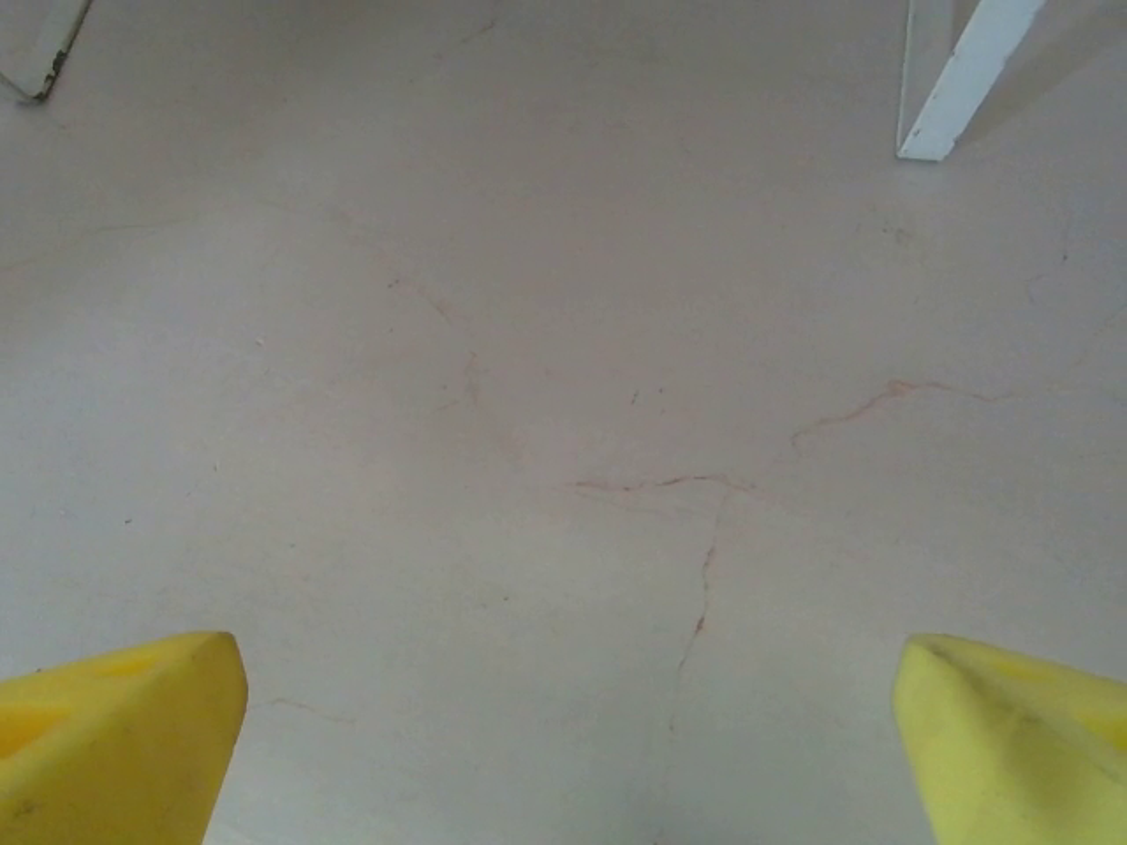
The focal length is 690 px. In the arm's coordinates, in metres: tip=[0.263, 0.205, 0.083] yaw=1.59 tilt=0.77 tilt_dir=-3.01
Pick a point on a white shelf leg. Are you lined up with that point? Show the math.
White shelf leg: at (944, 87)
Going straight down, the gripper lands at: (601, 655)
Error right in the picture ≈ 0.082 m
Error up in the picture ≈ 0.125 m
Picture right, in the arm's axes = (cos(yaw), sin(yaw)) = (cos(1.59), sin(1.59)) = (-0.019, 1.000)
Picture up, in the arm's axes = (-sin(yaw), cos(yaw)) = (-1.000, -0.019)
Move = error right × picture right + error up × picture up = 0.082 × (-0.019, 1.000) + 0.125 × (-1.000, -0.019) = (-0.127, 0.080) m
Target = tip + move = (0.263, 0.205) + (-0.127, 0.080) = (0.136, 0.285) m
Distance to move = √((-0.127)² + 0.080²) = 0.150 m
Lined up (within 0.02 m)? 0.150 ≥ 0.02, so no
